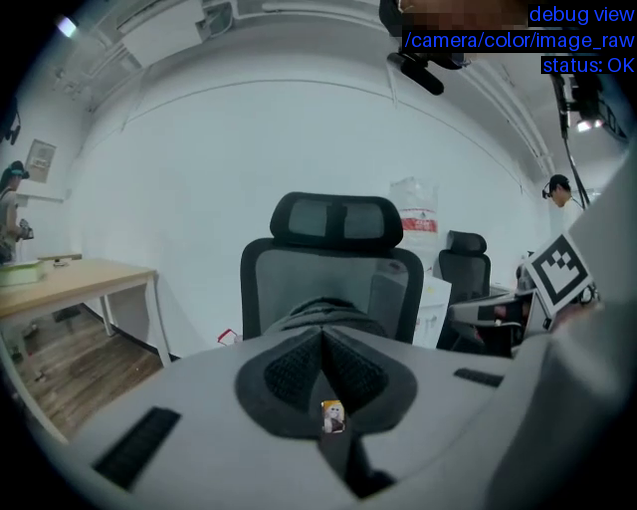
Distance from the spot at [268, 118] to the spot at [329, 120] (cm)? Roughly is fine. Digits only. 30
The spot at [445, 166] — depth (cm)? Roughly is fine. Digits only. 69
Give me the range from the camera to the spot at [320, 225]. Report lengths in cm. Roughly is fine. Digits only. 34
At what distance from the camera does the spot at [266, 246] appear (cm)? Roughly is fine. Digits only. 35
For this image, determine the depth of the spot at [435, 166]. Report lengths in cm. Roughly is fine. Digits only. 68
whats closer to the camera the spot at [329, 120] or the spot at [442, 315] spot at [442, 315]
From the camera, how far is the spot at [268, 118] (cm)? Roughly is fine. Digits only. 56
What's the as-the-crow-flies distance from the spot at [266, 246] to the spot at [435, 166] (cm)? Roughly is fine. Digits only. 101
